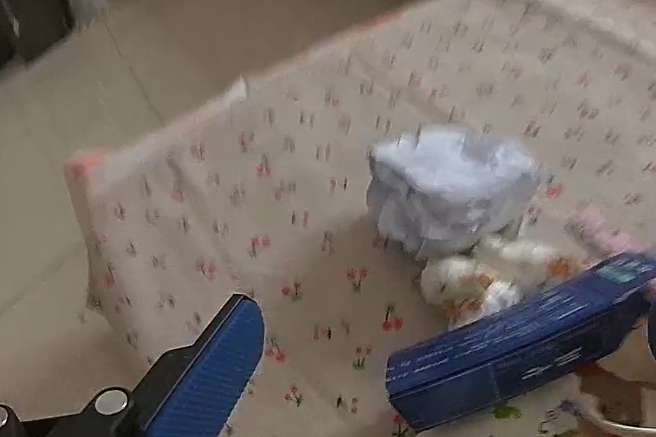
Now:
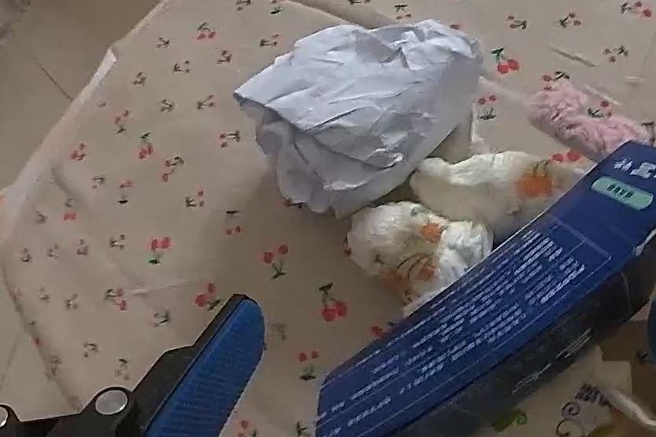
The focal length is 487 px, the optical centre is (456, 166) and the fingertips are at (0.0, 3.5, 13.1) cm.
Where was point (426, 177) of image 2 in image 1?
[485, 249]
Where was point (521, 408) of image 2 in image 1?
[517, 406]
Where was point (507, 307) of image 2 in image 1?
[531, 322]
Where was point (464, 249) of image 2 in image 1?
[502, 298]
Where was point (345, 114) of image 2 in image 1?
[448, 190]
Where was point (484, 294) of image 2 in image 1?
[515, 317]
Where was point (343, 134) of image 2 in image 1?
[442, 202]
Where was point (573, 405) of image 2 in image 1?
[554, 412]
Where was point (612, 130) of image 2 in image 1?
[618, 242]
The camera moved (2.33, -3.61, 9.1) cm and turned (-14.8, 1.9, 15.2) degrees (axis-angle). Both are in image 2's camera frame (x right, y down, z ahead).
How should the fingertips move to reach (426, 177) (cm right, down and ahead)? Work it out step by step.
In image 1: (485, 249)
Lens distortion: small
Without the rotation = (485, 249) rotated by (14.8, -1.9, -15.2) degrees = (473, 115)
Shift in y = 115 - 177 = -62 px
Pixels from centre = 115 - 166 = -51 px
Depth = (focal length * move down - pixels from centre * move ahead) / shift = (487 * (-3.61) - (-51) * 9.1) / (-62) = (-1758.07 - (-464.1)) / (-62) = -1293.97 / (-62) = 20.9 cm
Right of the camera = (x - centre x) * depth / focal length = (426 - 456) * 20.9 / 487 = -1.3 cm
Down from the camera = (y - centre y) * depth / focal length = (177 - 166) * 20.9 / 487 = 0.5 cm
Offset = (right, down, depth) - fingertips = (-1.3, 0.5, 20.9) - (0.0, 3.5, 13.1) = (-1.3, -3.0, 7.8) cm
Between the fingers? no
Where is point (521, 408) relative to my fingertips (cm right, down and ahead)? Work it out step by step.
In image 1: (517, 406)
Lens distortion: significant, but it mostly cancels in the depth
Without the rotation = (517, 406) rotated by (14.8, -1.9, -15.2) degrees = (536, 245)
Shift in y = 245 - 408 = -163 px
Pixels from centre = 245 - 166 = 79 px
Depth = (focal length * move down - pixels from centre * move ahead) / shift = (487 * (-3.61) - 79 * 9.1) / (-163) = (-1758.07 - 718.9) / (-163) = -2476.97 / (-163) = 15.2 cm
Right of the camera ≈ 2.2 cm
Down from the camera ≈ 8.3 cm
Offset = (right, down, depth) - fingertips = (2.2, 8.3, 15.2) - (0.0, 3.5, 13.1) = (2.2, 4.8, 2.1) cm
Between the fingers? no
